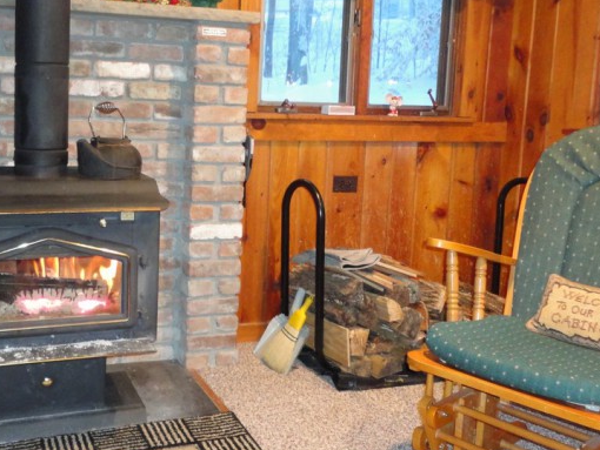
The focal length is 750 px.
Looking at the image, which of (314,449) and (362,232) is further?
(362,232)

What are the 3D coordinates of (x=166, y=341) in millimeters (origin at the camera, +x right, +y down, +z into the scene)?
(-552, 479, 3084)

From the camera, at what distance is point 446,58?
3.77 meters

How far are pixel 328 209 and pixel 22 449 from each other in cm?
177

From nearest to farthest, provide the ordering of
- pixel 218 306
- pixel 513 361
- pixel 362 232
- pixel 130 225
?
pixel 513 361 < pixel 130 225 < pixel 218 306 < pixel 362 232

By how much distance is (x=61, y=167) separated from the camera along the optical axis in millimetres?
2471

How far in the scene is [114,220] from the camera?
2.43 meters

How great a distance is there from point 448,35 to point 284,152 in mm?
1069

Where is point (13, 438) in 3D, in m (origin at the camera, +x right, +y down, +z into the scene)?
(-0.92, 0.68, 2.36)

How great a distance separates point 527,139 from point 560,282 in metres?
1.58

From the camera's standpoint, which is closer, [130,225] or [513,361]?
[513,361]

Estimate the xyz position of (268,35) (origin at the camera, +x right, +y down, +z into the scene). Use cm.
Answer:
(-14, -85, 332)

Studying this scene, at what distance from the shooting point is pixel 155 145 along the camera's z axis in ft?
9.54

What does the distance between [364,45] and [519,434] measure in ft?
6.37

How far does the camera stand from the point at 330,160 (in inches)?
138

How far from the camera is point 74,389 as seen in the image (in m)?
2.50

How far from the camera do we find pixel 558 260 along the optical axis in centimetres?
254

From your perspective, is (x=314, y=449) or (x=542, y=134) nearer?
(x=314, y=449)

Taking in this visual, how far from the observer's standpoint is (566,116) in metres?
3.65

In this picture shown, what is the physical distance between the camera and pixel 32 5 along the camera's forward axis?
7.57ft

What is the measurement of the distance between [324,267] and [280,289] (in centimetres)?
45

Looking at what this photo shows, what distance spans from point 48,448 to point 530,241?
1698mm

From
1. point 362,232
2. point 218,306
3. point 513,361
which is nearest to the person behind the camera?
point 513,361
